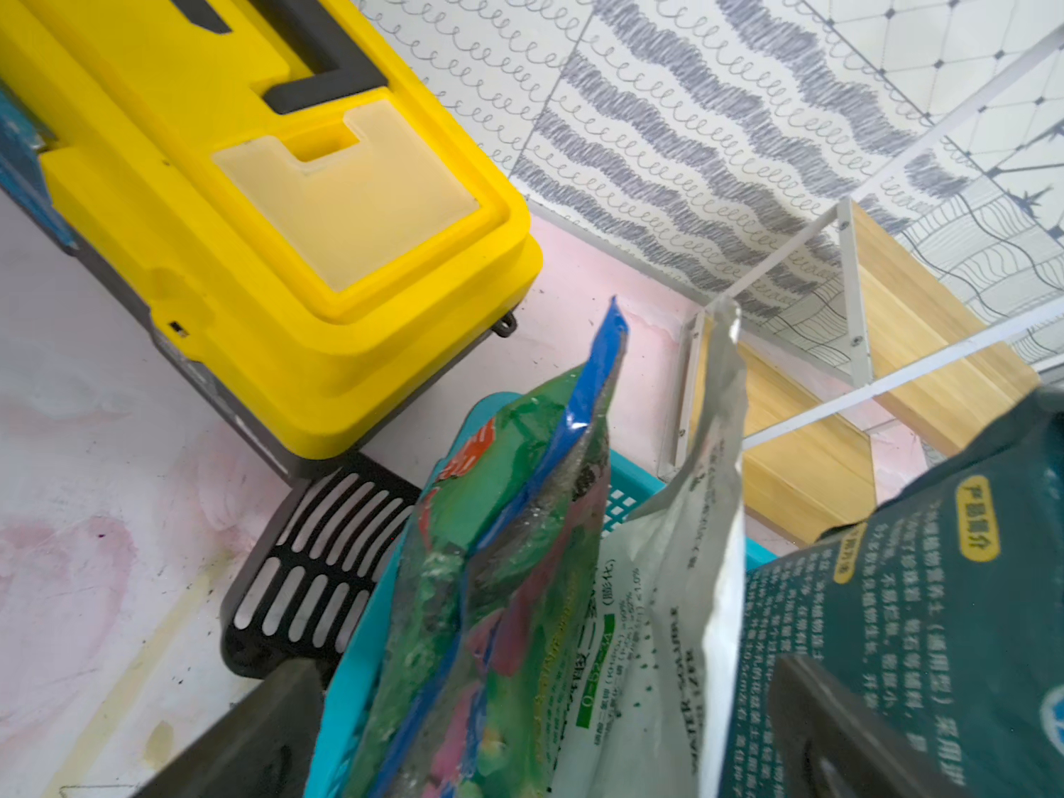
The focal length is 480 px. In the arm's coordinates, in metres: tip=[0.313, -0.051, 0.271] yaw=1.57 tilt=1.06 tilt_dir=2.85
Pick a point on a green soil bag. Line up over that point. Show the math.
Green soil bag: at (1020, 616)
Where the gripper would land: (472, 692)
Offset right in the image ≈ 0.131 m
Offset up in the image ≈ 0.016 m
Image right, in the arm's axes = (cos(yaw), sin(yaw)) = (cos(1.57), sin(1.57)) = (0.001, 1.000)
Image up, in the arm's axes = (-sin(yaw), cos(yaw)) = (-1.000, 0.001)
Move = offset right × image right + offset up × image up = 0.131 × (0.001, 1.000) + 0.016 × (-1.000, 0.001) = (-0.016, 0.131) m
Target = tip + move = (0.313, -0.051) + (-0.016, 0.131) = (0.297, 0.080) m
Length of the move = √((-0.016)² + 0.131²) = 0.132 m
Already lined up (within 0.02 m)? 0.132 ≥ 0.02, so no
